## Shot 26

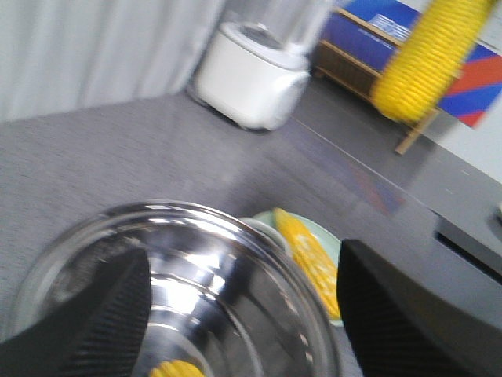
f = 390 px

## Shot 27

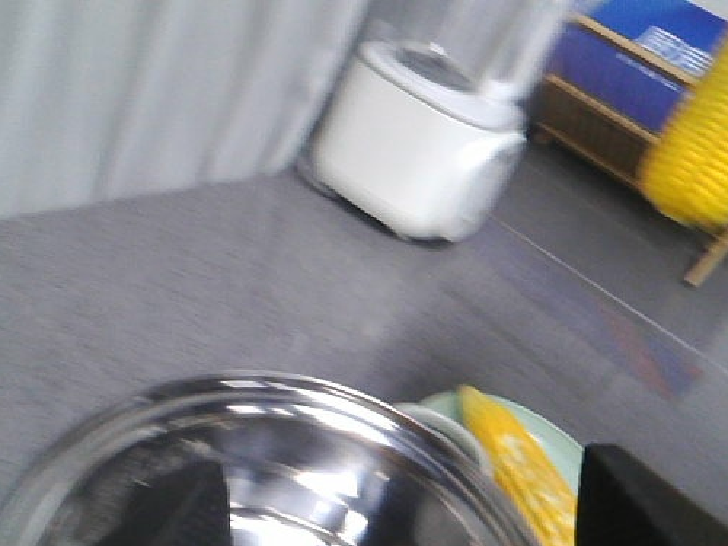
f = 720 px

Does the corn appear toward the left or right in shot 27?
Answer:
right
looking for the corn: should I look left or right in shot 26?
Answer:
right
